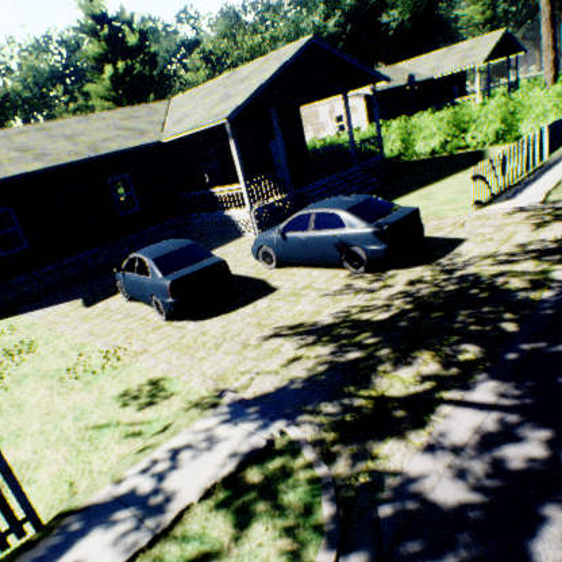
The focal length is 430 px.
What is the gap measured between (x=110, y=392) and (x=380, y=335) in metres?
5.03

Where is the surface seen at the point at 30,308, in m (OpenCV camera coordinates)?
(-9.19, 1.04, 15.14)

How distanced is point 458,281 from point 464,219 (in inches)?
191

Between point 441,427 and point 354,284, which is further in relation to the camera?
point 354,284

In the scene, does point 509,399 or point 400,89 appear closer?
point 509,399

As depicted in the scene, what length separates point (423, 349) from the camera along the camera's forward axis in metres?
6.80

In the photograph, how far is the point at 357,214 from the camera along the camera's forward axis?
10.6m

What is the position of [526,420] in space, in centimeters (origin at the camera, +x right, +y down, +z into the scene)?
(275, 160, 499)

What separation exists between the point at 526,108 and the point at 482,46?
23.4 metres

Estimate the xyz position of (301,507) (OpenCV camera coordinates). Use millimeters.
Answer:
(209, 2343, 4314)

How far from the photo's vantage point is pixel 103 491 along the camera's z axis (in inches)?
202

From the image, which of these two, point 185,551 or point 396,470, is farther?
point 396,470

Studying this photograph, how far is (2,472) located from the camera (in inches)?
177

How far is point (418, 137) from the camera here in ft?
88.1

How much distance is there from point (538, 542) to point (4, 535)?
214 inches

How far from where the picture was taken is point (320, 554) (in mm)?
3777

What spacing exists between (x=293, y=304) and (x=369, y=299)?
5.58ft

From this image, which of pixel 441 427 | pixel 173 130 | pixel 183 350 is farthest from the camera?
pixel 173 130

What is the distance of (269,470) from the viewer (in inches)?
193

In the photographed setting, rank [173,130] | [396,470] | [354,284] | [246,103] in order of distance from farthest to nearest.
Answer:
[173,130] > [246,103] > [354,284] > [396,470]

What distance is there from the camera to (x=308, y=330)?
8432 mm

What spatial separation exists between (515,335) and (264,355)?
4.01m

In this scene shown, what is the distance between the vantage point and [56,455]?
6208 mm
